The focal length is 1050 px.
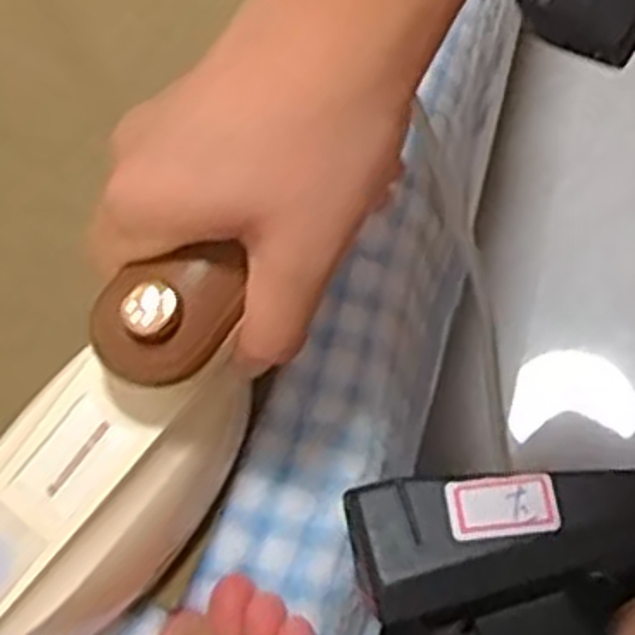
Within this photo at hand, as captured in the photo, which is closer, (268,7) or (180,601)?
(268,7)

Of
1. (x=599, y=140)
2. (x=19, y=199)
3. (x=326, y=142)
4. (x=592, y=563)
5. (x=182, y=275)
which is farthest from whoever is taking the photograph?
(x=599, y=140)

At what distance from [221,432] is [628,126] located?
641 mm

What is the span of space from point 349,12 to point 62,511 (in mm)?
159

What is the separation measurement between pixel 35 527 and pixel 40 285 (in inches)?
3.90

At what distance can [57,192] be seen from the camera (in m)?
0.380

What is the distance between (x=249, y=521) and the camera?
0.355 meters

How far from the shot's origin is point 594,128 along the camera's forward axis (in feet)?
2.860

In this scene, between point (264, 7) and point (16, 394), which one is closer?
point (264, 7)

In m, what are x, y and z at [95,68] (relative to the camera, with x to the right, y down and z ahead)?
(-0.083, -0.094, 0.396)

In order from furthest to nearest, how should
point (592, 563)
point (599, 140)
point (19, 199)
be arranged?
point (599, 140)
point (592, 563)
point (19, 199)

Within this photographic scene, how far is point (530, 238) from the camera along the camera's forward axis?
860 mm

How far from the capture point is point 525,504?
0.777 ft

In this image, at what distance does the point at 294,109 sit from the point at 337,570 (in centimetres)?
16.6

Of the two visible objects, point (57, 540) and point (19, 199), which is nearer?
point (57, 540)

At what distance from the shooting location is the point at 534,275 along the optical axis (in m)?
0.851

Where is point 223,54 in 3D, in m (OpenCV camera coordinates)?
(-0.026, -0.071, 0.283)

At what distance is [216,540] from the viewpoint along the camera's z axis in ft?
1.154

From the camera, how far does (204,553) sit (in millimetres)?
349

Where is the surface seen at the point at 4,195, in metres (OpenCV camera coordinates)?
(-0.112, -0.044, 0.382)

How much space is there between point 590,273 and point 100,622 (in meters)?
0.606

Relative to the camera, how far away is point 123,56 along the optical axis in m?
0.395

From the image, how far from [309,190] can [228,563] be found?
0.141 m
